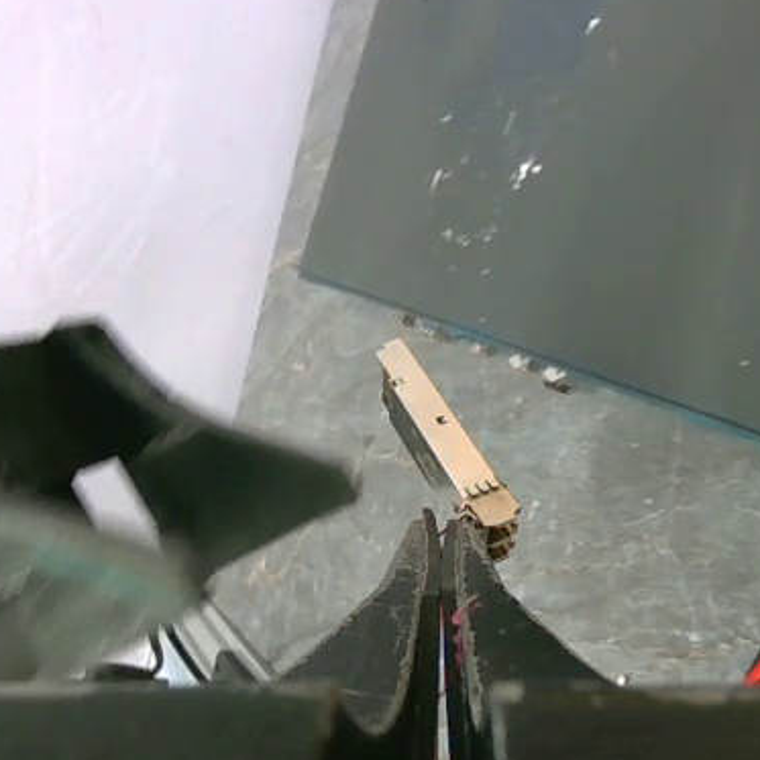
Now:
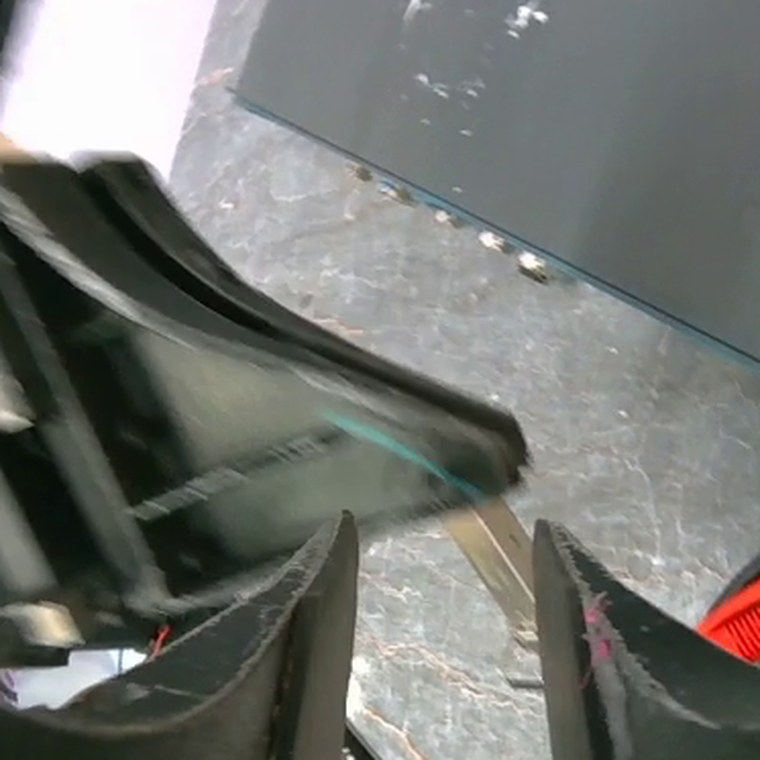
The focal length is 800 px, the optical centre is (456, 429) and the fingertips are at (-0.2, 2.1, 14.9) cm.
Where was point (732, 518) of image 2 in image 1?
[757, 586]
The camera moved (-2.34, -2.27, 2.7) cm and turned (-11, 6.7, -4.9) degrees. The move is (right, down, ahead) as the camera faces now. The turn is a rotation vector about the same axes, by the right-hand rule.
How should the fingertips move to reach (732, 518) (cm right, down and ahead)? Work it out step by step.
Same point in image 1: (757, 586)
Lens distortion: small
With the camera's turn undone = (757, 586) rotated by (11, -6.7, 4.9) degrees = (642, 448)
Disparity in x = 642 - 732 = -90 px
Pixels from centre = 642 - 456 = 186 px
Depth = (focal length · move right - pixels from centre · move ahead) / disparity = (800 · (-2.34) - 186 · 2.7) / (-90) = (-1872 - 502.2) / (-90) = -2374.2 / (-90) = 26.4 cm
Right of the camera = (x - centre x) · depth / focal length = (732 - 456) · 26.4 / 800 = 9.1 cm
Down from the camera = (y - centre y) · depth / focal length = (518 - 429) · 26.4 / 800 = 2.9 cm
From the fingertips = (right, down, depth) - fingertips = (9.1, 2.9, 26.4) - (-0.2, 2.1, 14.9) = (9.3, 0.8, 11.5) cm
Between the fingers? no
